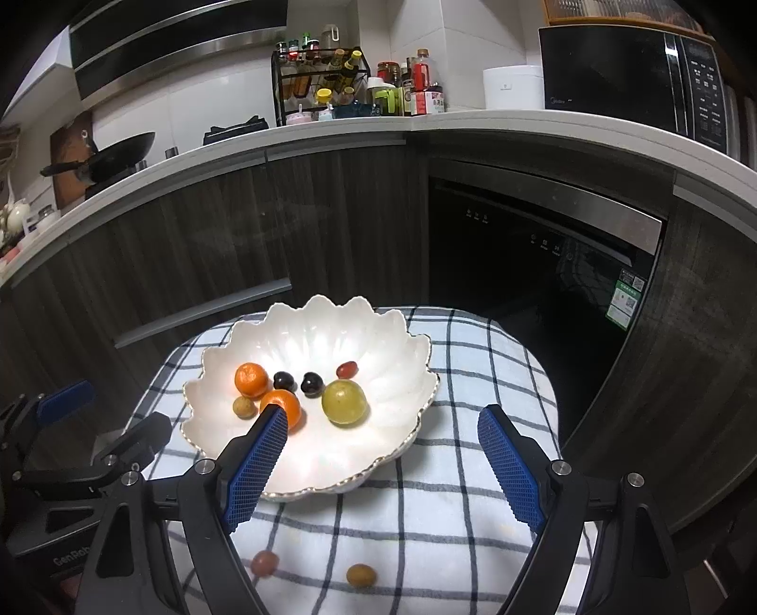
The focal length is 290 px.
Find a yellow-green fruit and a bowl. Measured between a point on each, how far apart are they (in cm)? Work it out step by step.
Yellow-green fruit: pixel (343, 400), depth ≈ 28.9 cm
Bowl: pixel (324, 458), depth ≈ 27.2 cm
Difference across the image ≈ 6.2 cm
Depth difference = 28.9 - 27.2 = 1.7 cm
Straight-line distance = sqrt(difference across the image^2 + depth difference^2) = sqrt(6.2^2 + 1.7^2) = 6.4 cm
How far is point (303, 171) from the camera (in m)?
0.61
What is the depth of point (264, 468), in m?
0.09
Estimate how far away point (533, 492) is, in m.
0.07
